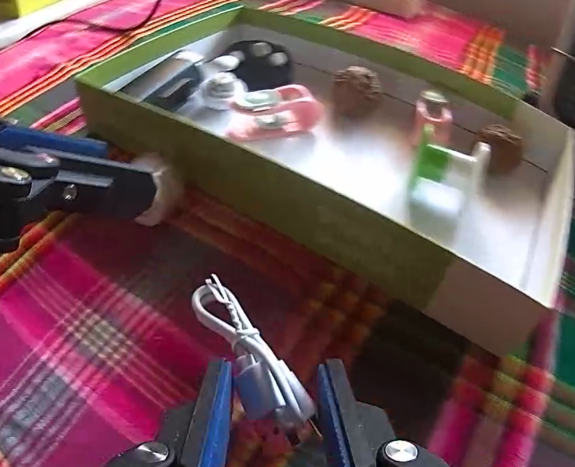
The spot at (271, 404) — depth?
(A) 4.2 inches (B) 2.4 inches
=> A
What's the range from the camera to the spot at (59, 330)?
(A) 5.4 inches (B) 3.0 inches
=> A
Work out how far the spot at (205, 43) is from the camera's viewpoint.
(A) 6.4 inches (B) 17.3 inches (C) 28.6 inches (D) 10.5 inches
=> D
Does the spot at (514, 316) lie beyond 10 inches of the camera?
(A) No (B) Yes
=> A
I'd like the distance from the camera to the spot at (507, 11).
(A) 33.1 inches (B) 18.2 inches (C) 60.4 inches
=> B
Does the gap between the lens and the spot at (101, 258) exceed 4 inches?
(A) No (B) Yes
=> B
Quick one: depth of the spot at (344, 83)?
(A) 4.6 inches (B) 8.8 inches
=> B
